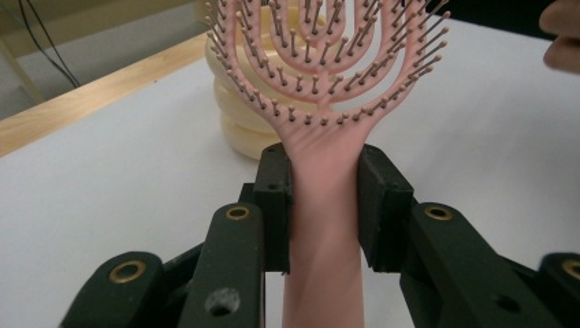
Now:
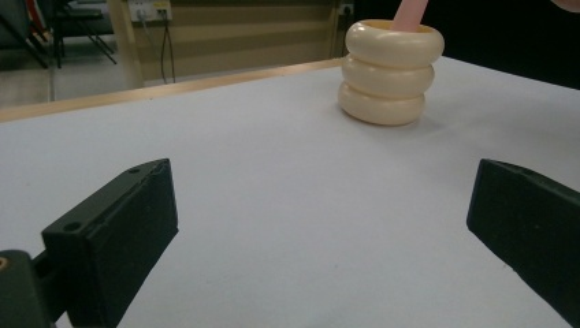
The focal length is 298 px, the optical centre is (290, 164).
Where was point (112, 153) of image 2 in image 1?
out of view
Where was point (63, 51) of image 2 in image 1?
out of view
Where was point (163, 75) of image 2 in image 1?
[39, 46]
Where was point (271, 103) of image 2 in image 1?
[134, 147]
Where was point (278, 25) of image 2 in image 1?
out of view
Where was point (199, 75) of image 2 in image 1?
[88, 37]
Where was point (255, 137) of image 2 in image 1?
[105, 236]
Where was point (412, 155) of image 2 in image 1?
hidden
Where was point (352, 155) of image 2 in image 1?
hidden
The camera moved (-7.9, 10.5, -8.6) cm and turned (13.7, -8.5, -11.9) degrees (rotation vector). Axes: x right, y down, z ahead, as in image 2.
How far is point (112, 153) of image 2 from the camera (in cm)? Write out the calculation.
In image 1: out of view, so can't triangulate
Estimated depth ≈ 26.2 cm
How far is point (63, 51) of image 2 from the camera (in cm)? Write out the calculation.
In image 1: out of view, so can't triangulate
Estimated depth ≈ 288.5 cm
